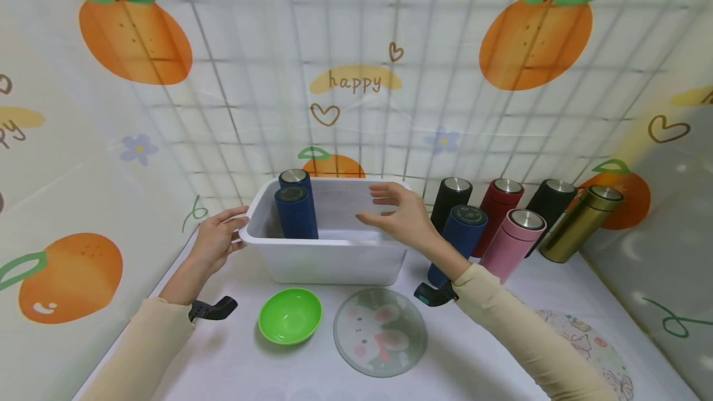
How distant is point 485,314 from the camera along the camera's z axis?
0.344 meters

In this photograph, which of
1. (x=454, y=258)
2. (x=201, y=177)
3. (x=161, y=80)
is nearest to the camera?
(x=454, y=258)

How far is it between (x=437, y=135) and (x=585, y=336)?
0.511 meters

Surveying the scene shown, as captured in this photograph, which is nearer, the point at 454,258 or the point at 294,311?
the point at 454,258

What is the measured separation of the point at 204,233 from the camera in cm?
44.6

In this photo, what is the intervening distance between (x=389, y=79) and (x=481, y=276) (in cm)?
37.9

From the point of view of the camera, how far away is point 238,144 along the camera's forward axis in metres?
0.568

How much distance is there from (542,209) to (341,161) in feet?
1.503

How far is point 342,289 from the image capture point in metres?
0.582

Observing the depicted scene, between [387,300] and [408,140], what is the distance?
1.219 feet

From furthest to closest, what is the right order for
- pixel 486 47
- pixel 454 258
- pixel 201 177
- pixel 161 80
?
pixel 201 177 → pixel 161 80 → pixel 486 47 → pixel 454 258

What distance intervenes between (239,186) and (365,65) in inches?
16.79

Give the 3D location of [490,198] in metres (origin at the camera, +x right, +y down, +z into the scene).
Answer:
(0.281, -0.004, 0.569)

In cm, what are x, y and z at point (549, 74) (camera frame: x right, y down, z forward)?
(31.4, -22.8, 43.9)

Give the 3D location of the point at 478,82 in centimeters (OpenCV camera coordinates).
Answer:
(20.3, -22.0, 45.1)

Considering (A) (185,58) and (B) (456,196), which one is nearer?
(A) (185,58)

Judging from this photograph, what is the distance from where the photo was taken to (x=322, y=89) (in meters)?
0.479

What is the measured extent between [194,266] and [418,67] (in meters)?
0.496

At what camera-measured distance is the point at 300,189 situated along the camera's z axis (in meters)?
0.505

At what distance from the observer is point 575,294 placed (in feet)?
1.914

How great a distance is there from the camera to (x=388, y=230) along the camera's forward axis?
0.384m

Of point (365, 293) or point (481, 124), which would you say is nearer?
point (481, 124)

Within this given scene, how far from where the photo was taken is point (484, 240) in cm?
61.3
